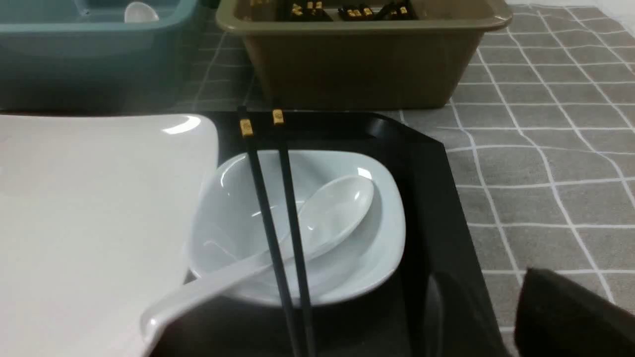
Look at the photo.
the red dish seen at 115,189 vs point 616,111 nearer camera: Red dish not visible.
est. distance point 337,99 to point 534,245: 20.5 cm.
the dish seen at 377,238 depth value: 27.5 cm.
